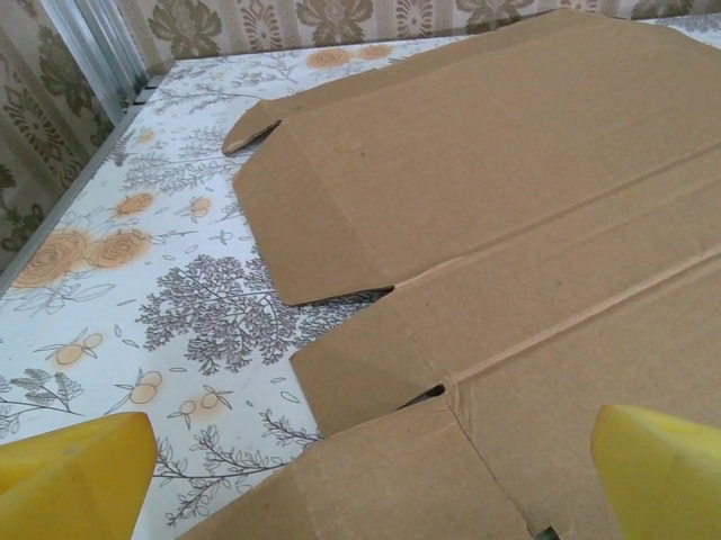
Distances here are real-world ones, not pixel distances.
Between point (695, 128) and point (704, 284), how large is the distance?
0.127 m

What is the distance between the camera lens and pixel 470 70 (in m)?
0.310

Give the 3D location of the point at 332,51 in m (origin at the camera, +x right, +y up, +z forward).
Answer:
(-0.028, 0.196, 0.390)

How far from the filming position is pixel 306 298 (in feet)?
0.678

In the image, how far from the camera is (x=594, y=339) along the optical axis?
0.177 m

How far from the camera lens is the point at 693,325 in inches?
6.94

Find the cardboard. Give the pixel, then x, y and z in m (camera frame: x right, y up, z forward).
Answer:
(507, 203), at (0.075, 0.035, 0.229)

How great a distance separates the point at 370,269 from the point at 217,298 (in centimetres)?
7.5

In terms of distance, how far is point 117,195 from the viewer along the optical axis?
280 millimetres

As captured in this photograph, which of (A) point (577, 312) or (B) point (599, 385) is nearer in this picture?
(B) point (599, 385)

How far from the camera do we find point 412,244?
0.219m

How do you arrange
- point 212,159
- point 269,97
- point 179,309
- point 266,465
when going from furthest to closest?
point 269,97
point 212,159
point 179,309
point 266,465

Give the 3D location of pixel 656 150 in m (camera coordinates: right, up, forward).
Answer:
(0.169, 0.070, 0.251)

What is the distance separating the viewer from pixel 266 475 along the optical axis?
15.6 centimetres

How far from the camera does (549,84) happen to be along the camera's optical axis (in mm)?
289

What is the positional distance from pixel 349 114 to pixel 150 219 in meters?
0.141

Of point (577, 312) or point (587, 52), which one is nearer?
point (577, 312)

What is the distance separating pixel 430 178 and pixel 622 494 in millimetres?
184
